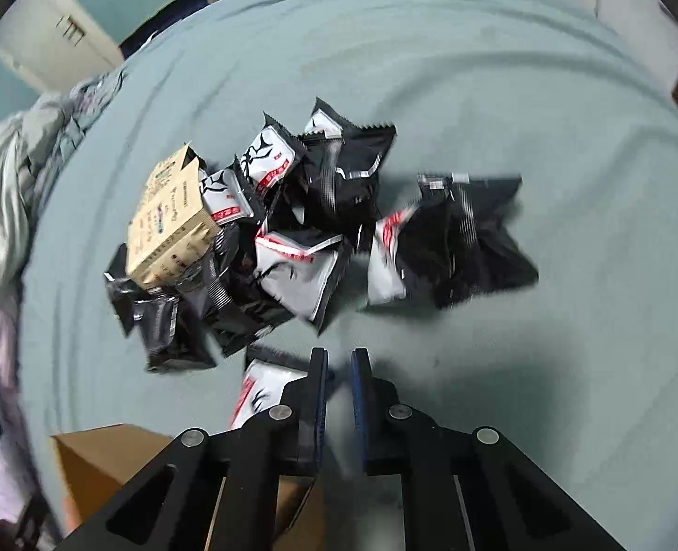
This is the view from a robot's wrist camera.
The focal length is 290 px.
viewer distance to the spot at pixel (535, 220) = 125 mm
the spot at pixel (248, 356) to the spot at pixel (332, 455) straight line = 67 mm
line length the spot at pixel (282, 60) to the spot at pixel (228, 180) = 168 mm
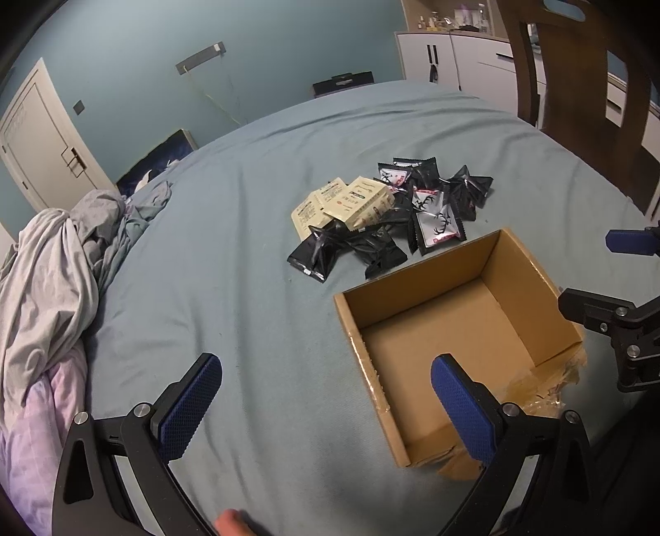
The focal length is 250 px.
viewer distance to the spot at pixel (471, 267) = 223 mm
the spot at pixel (420, 269) to the spot at pixel (272, 352) straight line = 166 mm
line length the spot at pixel (354, 276) to the spot at pixel (489, 354) = 167 mm
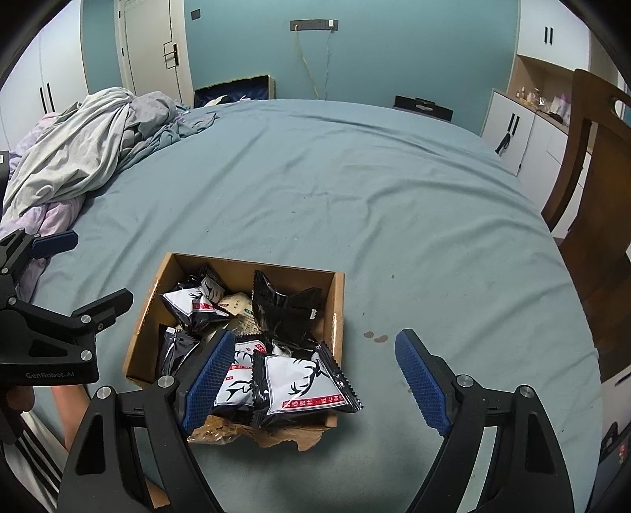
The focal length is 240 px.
viewer distance to the spot at pixel (133, 210) = 373 mm
the spot at pixel (133, 210) to the spot at pixel (411, 74) straight line = 1784 mm
line length the spot at pixel (478, 225) to the spot at pixel (351, 203) = 235 mm
